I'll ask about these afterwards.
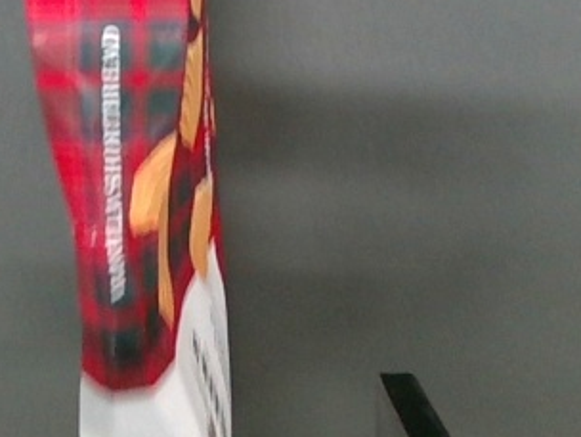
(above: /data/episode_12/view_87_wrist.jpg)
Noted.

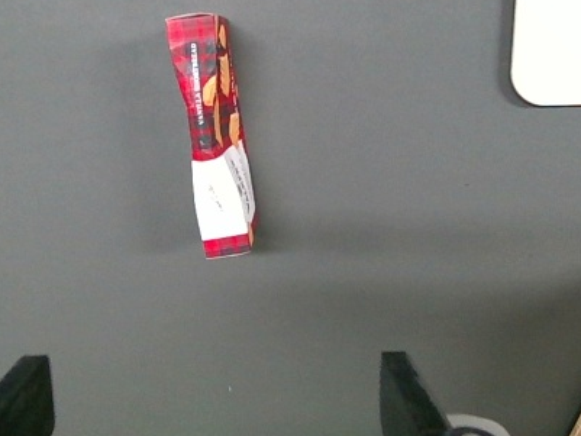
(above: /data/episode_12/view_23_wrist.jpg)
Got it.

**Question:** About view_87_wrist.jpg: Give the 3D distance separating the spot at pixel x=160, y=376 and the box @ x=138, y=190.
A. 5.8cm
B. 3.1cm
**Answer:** A.

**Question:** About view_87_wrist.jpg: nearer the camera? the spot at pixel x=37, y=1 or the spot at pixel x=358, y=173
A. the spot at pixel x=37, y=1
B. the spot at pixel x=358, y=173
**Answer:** A.

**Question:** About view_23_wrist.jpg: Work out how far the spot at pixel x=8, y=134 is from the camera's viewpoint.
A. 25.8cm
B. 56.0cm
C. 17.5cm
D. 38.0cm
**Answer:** B.

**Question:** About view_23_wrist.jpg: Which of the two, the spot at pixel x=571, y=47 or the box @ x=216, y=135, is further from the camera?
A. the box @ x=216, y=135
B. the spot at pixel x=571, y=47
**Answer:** B.

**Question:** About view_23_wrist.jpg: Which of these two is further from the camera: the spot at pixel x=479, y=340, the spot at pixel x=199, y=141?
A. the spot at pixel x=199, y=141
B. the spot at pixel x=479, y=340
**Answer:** B.

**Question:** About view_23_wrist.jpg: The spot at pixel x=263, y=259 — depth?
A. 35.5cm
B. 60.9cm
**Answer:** B.

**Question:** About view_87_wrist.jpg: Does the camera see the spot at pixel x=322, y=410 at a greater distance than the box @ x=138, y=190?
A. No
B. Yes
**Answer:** B.

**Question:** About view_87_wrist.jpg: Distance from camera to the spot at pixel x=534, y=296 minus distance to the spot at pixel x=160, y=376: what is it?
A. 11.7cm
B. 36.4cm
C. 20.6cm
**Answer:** A.

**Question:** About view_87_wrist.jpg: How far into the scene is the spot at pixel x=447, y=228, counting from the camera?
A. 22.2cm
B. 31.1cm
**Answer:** B.

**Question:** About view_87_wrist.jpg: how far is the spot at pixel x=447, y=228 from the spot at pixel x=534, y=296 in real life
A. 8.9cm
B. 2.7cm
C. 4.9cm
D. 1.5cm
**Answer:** C.

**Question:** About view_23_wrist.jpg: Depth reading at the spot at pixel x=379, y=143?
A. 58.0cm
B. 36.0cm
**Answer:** A.

